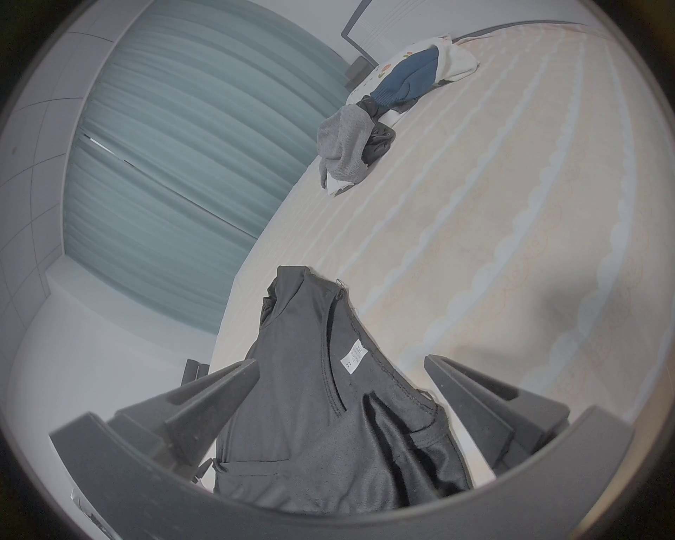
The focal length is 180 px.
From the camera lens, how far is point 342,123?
1.075 ft

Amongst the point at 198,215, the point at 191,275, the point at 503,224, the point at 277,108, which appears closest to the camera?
the point at 503,224

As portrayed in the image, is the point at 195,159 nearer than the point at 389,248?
No

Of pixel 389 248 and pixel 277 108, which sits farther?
pixel 277 108

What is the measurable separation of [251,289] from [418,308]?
72.1 cm

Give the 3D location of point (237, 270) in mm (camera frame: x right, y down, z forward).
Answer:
(-1043, -1, 1755)

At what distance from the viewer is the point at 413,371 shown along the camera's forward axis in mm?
128

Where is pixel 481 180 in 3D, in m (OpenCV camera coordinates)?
(0.150, -0.093, 0.147)

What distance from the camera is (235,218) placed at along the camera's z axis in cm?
146.6

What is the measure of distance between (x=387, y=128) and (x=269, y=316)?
0.51 meters

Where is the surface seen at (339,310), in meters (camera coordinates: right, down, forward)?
(0.003, 0.049, 0.223)

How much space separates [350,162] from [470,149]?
0.739 feet

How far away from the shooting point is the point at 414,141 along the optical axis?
0.909ft

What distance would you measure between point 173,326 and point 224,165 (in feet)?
7.03

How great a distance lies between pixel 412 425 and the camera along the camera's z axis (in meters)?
0.10

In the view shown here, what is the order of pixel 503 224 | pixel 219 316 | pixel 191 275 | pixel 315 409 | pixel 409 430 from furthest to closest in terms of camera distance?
pixel 219 316 → pixel 191 275 → pixel 315 409 → pixel 503 224 → pixel 409 430

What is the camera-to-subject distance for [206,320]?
2.08 meters

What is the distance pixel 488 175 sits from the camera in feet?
0.46

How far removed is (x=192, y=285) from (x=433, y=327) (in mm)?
2379

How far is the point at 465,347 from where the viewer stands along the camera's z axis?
0.11m

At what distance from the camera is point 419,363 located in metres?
0.13

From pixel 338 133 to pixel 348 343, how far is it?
1.327ft

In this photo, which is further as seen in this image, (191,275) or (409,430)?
(191,275)
